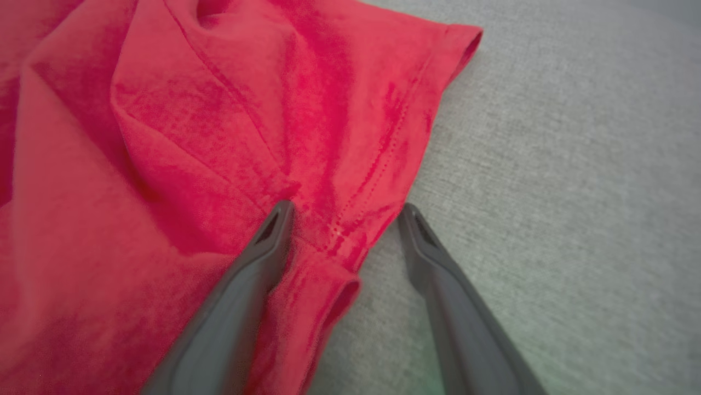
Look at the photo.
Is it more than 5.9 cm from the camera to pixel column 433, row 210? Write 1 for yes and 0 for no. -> 1
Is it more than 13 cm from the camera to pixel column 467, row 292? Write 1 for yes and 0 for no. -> 0
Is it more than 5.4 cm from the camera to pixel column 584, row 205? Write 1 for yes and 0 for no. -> 1
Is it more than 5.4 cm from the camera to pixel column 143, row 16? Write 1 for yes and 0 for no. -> 1
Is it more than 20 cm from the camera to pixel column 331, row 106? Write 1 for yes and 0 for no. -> 0
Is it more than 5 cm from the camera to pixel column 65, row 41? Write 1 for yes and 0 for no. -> 1
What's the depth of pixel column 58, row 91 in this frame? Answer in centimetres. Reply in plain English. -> The range from the camera to pixel column 58, row 91 is 10.4 cm.
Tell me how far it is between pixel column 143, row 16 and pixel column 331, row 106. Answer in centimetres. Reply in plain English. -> From pixel column 143, row 16 to pixel column 331, row 106 it is 8.9 cm.
